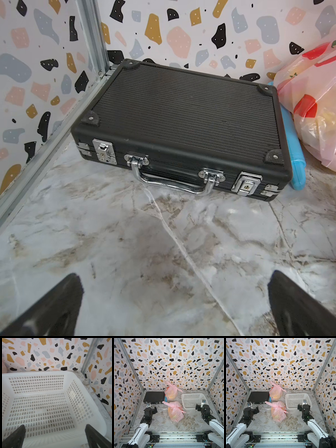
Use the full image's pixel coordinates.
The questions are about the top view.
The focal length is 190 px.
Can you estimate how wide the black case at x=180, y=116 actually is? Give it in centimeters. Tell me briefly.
Measured across, the black case at x=180, y=116 comes to 28.5cm.
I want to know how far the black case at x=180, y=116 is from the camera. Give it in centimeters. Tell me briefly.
From where the picture was taken, the black case at x=180, y=116 is about 27.1cm away.
